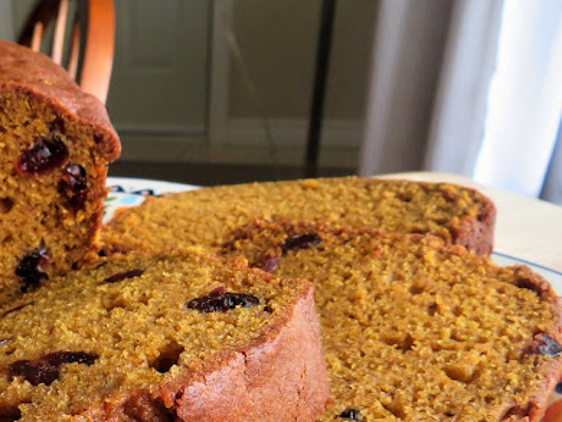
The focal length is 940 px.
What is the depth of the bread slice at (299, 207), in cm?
33.7
